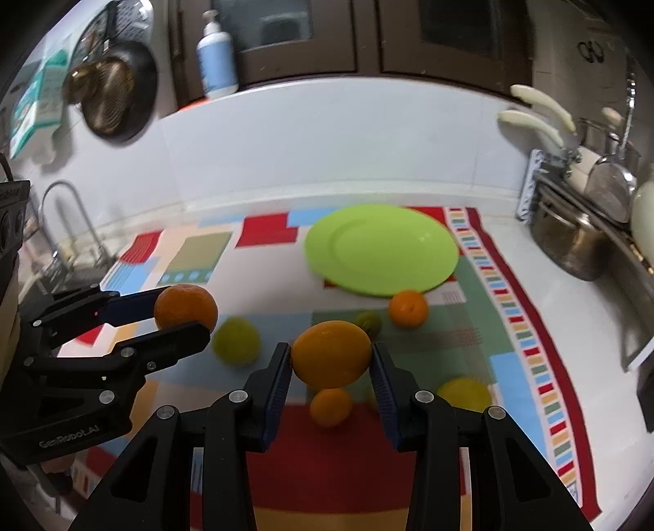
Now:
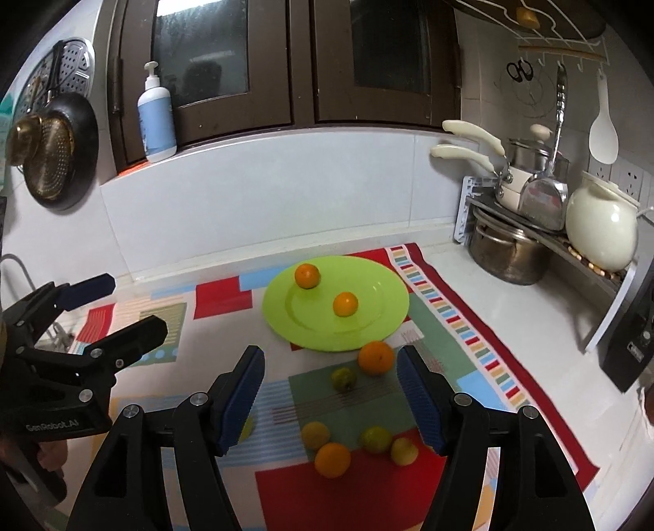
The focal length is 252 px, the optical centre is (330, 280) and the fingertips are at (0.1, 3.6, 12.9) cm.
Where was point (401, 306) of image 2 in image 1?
[447, 263]
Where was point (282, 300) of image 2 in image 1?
[326, 240]
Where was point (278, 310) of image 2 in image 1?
[320, 248]
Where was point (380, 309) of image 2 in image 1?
[424, 262]
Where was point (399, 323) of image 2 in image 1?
[442, 280]
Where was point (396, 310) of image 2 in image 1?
[441, 266]
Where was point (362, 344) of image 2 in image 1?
[396, 292]
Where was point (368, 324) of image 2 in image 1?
[408, 274]
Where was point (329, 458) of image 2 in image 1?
[326, 406]
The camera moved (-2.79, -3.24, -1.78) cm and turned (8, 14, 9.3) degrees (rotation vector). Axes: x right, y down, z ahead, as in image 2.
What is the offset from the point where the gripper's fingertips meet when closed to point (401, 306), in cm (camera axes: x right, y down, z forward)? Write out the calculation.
In image 1: (447, 263)
Lens distortion: too large to triangulate
Depth ≈ 35.4 cm
Right of the camera ≈ 10.3 cm
Down from the camera ≈ 3.7 cm
Offset = (right, down, depth) − fingertips = (10.3, 3.7, 35.4) − (0.1, 3.6, 12.9) = (10.2, 0.1, 22.5) cm
Would the fingertips close on that exact spot? no
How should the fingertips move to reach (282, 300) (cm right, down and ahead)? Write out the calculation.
In image 1: (326, 240)
Lens distortion: small
Corrected for the turn = (326, 240) rotated by (-8, -14, -9.3) degrees = (260, 281)
Disparity in x = 260 − 282 = -22 px
Pixels from centre = 260 − 330 = -70 px
Depth = (focal length × move right − pixels from centre × move ahead) ÷ disparity = (252 × (-2.79) − (-70) × (-1.78)) ÷ (-22) = (-703.08 − 124.6) ÷ (-22) = -827.68 ÷ (-22) = 37.6 cm
Right of the camera = (x − centre x) × depth ÷ focal length = (282 − 330) × 37.6 ÷ 252 = -7.2 cm
Down from the camera = (y − centre y) × depth ÷ focal length = (300 − 280) × 37.6 ÷ 252 = 3.0 cm
Offset = (right, down, depth) − fingertips = (-7.2, 3.0, 37.6) − (0.1, 3.6, 12.9) = (-7.3, -0.6, 24.7) cm
Would the fingertips close on that exact spot? no
